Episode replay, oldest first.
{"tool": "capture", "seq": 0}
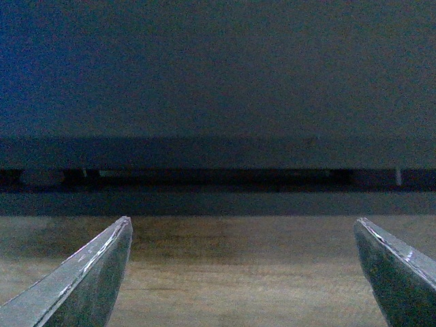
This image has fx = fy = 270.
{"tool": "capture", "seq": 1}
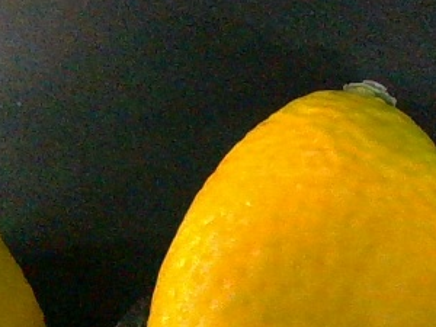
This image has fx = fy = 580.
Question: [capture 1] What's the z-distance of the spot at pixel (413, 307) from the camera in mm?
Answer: 69 mm, roughly.

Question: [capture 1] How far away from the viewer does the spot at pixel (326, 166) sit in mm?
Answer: Somewhere near 73 mm.

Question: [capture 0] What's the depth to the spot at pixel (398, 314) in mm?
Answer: Close to 80 mm.

